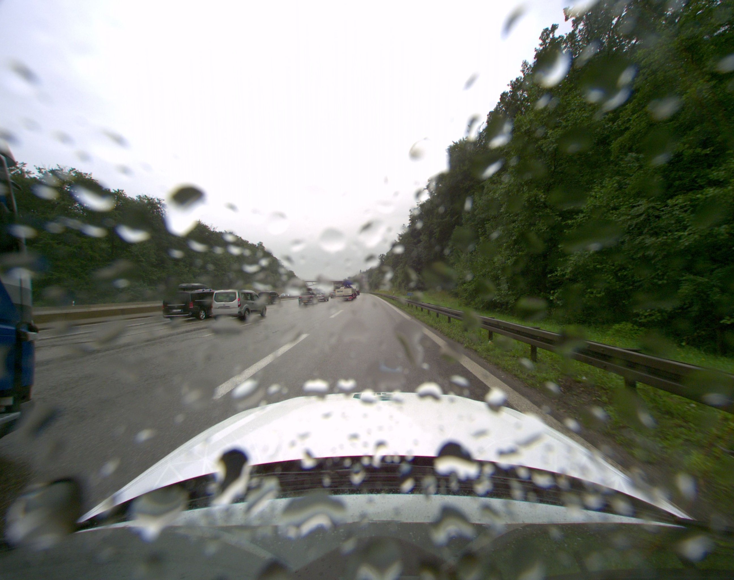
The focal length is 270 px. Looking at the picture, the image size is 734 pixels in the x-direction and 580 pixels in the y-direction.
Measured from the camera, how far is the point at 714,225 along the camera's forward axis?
6454mm

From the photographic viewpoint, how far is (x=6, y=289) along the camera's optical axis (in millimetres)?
2650

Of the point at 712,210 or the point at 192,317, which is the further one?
the point at 192,317

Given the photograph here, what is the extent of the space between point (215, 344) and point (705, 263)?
13.2 metres

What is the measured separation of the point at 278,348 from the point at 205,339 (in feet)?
12.2

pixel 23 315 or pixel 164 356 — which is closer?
pixel 23 315

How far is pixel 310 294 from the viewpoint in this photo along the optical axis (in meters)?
33.1

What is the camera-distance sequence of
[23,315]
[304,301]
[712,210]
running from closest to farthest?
[23,315] → [712,210] → [304,301]

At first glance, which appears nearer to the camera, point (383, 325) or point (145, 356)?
point (145, 356)

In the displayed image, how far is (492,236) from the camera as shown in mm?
20202

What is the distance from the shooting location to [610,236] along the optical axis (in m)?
9.28

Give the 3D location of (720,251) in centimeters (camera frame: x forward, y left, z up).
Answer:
(671, -850, 89)

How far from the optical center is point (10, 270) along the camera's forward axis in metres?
2.64

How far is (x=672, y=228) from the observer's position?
24.1ft

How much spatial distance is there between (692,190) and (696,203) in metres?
1.44

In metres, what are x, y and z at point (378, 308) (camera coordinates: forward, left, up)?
(22.94, -0.51, -1.64)

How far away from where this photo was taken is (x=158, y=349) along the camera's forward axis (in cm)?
773

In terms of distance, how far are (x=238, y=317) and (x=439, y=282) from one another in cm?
4628

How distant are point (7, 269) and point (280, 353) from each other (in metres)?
4.66

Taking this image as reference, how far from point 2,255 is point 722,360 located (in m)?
11.0

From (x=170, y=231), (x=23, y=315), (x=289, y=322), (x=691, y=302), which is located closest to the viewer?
(x=23, y=315)

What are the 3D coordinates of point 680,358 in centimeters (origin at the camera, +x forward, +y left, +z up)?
(500, -562, -126)

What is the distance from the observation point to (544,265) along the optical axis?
1505 centimetres
